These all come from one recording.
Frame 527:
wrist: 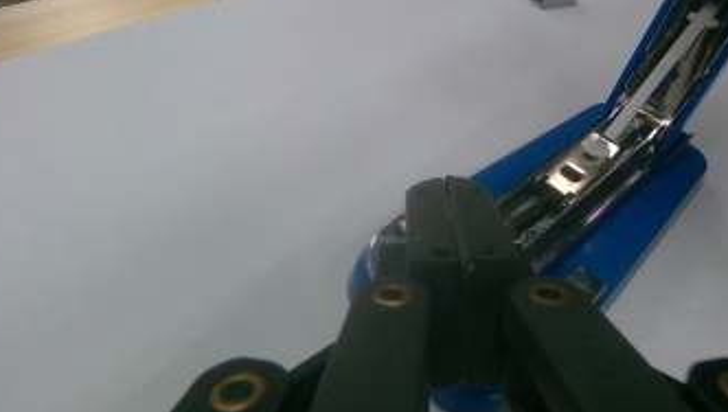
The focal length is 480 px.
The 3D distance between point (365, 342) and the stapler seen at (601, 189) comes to 9.8 cm.
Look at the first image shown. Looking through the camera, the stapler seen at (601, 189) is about 13.1 cm away.
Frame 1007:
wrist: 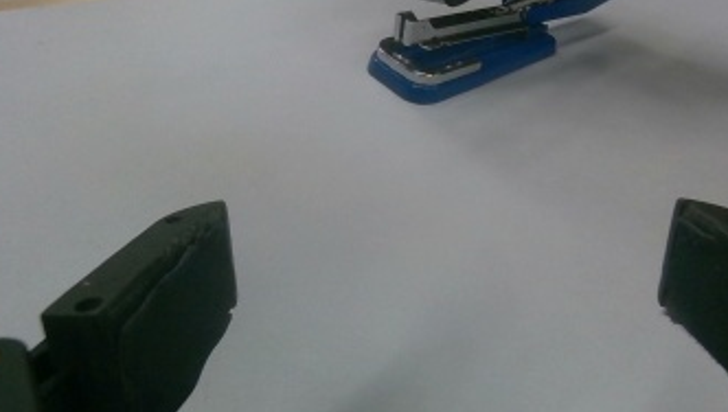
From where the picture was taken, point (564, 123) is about 26.2 cm away.
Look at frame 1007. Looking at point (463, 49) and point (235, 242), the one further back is point (463, 49).
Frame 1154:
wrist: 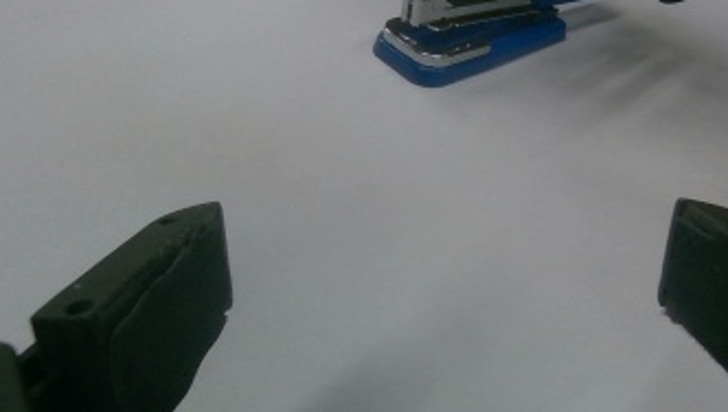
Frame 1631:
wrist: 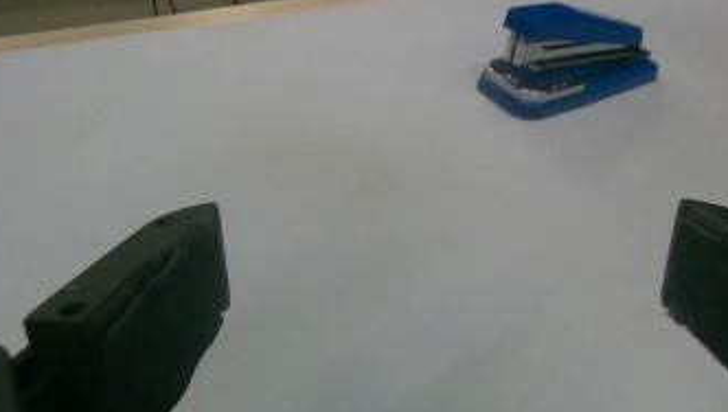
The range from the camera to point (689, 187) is 24.0 cm.
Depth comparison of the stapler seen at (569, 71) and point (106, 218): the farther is the stapler seen at (569, 71).
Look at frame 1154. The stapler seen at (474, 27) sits 27.5 cm from the camera.
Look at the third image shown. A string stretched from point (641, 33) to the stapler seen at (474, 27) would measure 15.0 cm.
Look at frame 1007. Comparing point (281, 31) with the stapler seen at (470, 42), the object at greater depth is point (281, 31).
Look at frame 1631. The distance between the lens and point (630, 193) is 23.6 cm.
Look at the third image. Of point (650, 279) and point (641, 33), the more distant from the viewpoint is point (641, 33).
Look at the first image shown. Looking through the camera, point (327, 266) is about 14.4 cm away.
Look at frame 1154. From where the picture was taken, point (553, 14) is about 30.8 cm away.
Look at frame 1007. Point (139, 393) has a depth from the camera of 7.0 cm.
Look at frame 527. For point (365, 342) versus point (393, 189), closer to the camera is point (365, 342).
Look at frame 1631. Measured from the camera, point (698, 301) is 8.0 cm away.
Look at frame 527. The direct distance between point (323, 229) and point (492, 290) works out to 8.3 cm.
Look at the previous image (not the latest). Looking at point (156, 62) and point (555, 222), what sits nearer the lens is point (555, 222).
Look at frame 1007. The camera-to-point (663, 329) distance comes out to 16.8 cm.
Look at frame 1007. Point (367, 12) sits 35.9 cm from the camera.
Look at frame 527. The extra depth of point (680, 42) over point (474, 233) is 4.7 cm.
